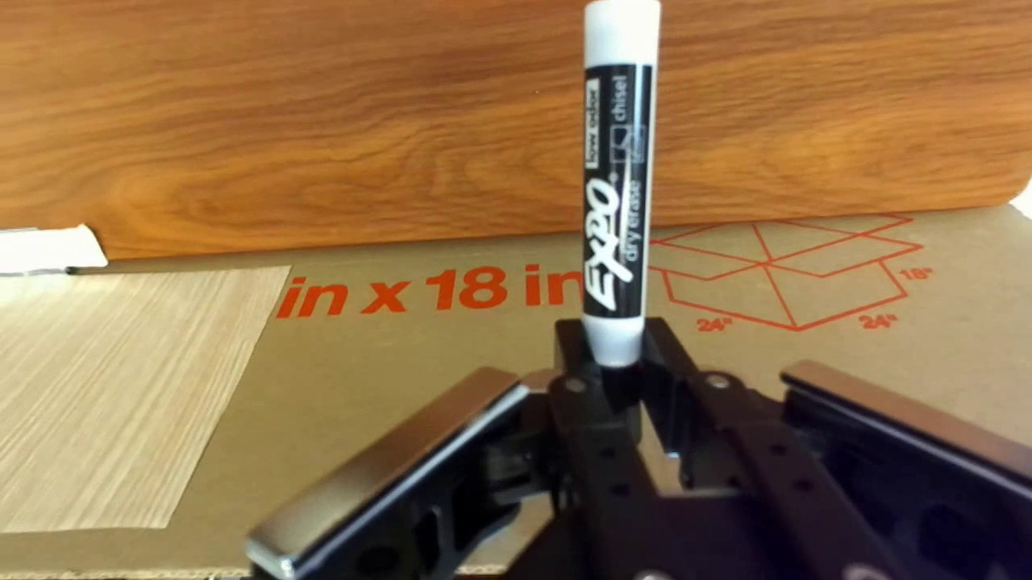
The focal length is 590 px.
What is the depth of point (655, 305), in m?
0.266
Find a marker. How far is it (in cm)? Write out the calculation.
Pixel: (619, 190)
Edges: (585, 184), (652, 184)
Size in pixels = 652 − 585 = 67 px
Actual size ≈ 1.6 cm
Depth = focal length × actual size / size in pixels = 590 × 1.6 / 67 = 14.1 cm
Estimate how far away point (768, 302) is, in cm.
26.1
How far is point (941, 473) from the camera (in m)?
0.100
